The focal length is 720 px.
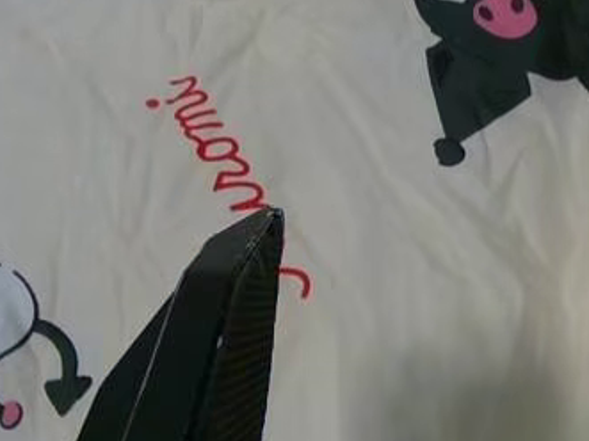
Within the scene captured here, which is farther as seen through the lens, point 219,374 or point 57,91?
point 57,91

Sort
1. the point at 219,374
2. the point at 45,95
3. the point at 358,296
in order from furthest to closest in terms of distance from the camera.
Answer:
the point at 45,95, the point at 358,296, the point at 219,374

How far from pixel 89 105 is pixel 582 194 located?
274 mm

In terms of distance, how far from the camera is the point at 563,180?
38.3 cm

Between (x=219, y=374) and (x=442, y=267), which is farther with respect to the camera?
(x=442, y=267)

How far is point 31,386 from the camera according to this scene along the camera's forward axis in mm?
348

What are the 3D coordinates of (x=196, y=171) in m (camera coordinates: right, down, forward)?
(-0.051, -0.026, 0.392)

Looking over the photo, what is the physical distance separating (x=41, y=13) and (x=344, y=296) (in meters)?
0.249

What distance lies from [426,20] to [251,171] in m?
0.145

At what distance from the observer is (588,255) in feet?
1.200

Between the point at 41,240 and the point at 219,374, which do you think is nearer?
the point at 219,374

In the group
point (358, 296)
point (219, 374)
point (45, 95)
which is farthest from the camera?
point (45, 95)

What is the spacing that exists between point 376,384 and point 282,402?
0.144 feet

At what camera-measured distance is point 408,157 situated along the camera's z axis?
0.391m

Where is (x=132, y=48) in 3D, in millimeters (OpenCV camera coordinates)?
(-93, -100, 428)

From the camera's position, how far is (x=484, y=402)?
34.0 cm

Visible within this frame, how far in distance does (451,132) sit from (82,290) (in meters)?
0.205

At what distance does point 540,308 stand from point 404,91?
5.60 inches

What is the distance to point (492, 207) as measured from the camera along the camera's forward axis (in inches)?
14.82

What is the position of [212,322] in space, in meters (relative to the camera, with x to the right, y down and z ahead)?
(-0.009, 0.011, 0.083)

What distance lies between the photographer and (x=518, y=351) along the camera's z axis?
1.141 feet

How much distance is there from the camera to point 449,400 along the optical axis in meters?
0.340

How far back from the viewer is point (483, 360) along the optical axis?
1.137 feet
